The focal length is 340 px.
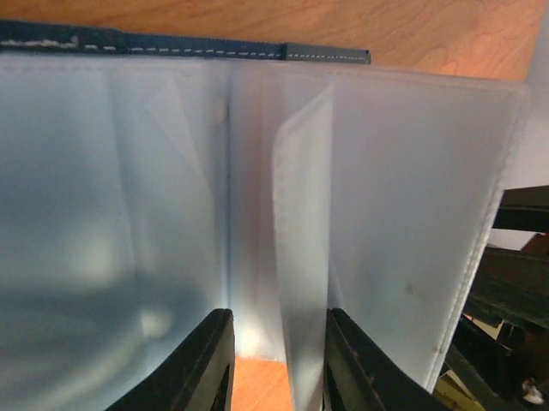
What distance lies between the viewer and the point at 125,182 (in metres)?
0.07

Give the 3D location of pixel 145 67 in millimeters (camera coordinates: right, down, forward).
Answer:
(-25, -27, 65)

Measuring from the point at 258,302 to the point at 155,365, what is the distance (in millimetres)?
36

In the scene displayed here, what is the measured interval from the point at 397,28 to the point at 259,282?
0.13m

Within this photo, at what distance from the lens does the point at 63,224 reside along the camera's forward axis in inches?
2.50

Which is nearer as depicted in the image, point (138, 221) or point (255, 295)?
point (138, 221)

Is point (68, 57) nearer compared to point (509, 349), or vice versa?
point (68, 57)

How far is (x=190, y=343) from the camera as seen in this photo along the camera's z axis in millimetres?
71

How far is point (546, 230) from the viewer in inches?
4.40

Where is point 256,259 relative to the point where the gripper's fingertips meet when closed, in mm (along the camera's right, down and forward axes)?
(-6, -18, 10)

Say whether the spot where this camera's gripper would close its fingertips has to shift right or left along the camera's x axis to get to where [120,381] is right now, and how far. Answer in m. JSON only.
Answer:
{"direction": "left", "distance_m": 0.042}

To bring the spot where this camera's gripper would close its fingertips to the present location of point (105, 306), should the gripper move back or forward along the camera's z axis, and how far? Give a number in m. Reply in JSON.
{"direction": "back", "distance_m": 0.018}

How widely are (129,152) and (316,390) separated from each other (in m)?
0.08

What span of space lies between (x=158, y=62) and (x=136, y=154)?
19 millimetres

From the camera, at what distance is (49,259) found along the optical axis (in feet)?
0.21

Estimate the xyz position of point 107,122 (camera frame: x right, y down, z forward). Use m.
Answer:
(-0.031, -0.016, 0.063)

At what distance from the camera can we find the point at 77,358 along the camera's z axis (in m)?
0.08

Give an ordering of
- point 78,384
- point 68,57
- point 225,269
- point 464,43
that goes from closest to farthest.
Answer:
point 68,57 < point 78,384 < point 225,269 < point 464,43

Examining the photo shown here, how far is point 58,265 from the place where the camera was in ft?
0.22

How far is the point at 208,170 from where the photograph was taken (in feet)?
0.28

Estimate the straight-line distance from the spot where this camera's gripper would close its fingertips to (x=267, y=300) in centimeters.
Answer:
1.8

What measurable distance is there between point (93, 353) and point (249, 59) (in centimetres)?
8.2

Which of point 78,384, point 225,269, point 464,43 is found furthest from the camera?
point 464,43

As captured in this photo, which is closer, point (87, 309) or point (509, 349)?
point (87, 309)

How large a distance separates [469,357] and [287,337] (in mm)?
66

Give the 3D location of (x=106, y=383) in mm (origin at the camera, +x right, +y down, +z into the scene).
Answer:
(-43, 46, 86)

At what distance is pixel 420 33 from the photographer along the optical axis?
0.549 feet
